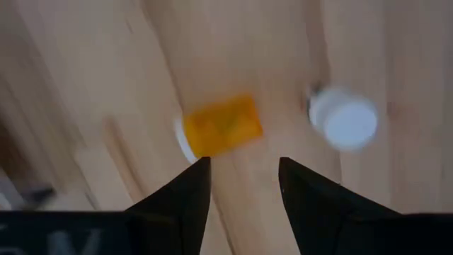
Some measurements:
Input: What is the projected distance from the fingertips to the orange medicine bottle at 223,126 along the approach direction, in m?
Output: about 0.088 metres
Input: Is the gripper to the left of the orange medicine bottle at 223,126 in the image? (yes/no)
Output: no
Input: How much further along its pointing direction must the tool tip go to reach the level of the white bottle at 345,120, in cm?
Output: about 5.0 centimetres
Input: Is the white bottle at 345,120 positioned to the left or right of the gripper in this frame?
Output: right
